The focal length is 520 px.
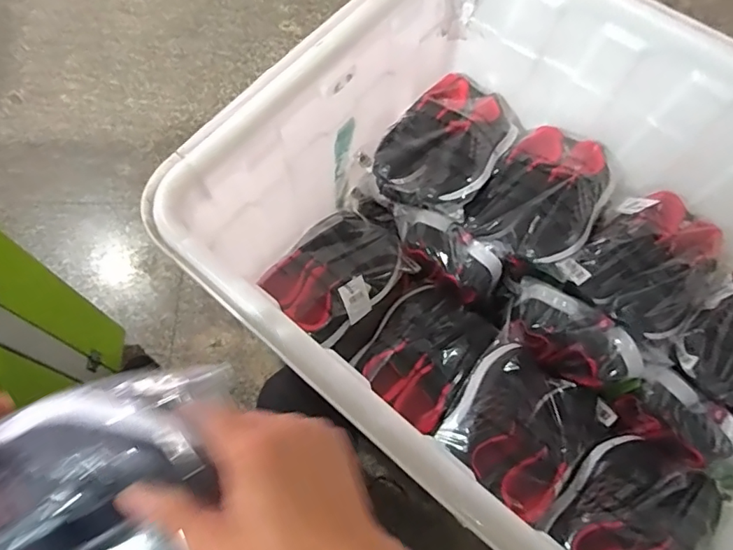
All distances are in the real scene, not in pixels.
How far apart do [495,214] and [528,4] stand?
0.349 meters

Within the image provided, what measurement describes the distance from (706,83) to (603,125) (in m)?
0.174

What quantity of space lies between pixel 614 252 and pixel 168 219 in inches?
26.97

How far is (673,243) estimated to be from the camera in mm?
882

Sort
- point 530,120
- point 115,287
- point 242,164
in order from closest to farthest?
point 242,164 → point 530,120 → point 115,287

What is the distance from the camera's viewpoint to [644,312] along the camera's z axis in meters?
0.842

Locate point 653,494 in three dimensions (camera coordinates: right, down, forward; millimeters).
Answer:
(423, 325, 791)

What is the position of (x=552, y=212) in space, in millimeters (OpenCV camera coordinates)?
(308, -105, 881)

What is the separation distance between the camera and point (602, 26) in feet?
2.701

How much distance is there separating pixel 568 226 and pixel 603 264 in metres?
0.081

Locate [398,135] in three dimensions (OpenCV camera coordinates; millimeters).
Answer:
(59, -264, 982)

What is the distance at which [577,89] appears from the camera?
0.912 meters

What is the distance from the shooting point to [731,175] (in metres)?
0.863

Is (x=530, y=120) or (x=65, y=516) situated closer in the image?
(x=65, y=516)

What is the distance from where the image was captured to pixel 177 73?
1.538 m

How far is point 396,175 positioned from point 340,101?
0.195 metres

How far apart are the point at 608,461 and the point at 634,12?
68.5cm

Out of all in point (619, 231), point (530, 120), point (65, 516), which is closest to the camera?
point (65, 516)

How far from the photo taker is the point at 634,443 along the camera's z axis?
86.1 cm

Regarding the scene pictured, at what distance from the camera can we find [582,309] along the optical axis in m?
0.867

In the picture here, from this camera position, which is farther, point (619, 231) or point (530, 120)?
point (530, 120)

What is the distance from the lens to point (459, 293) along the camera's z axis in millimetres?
937

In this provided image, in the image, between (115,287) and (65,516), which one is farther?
(115,287)
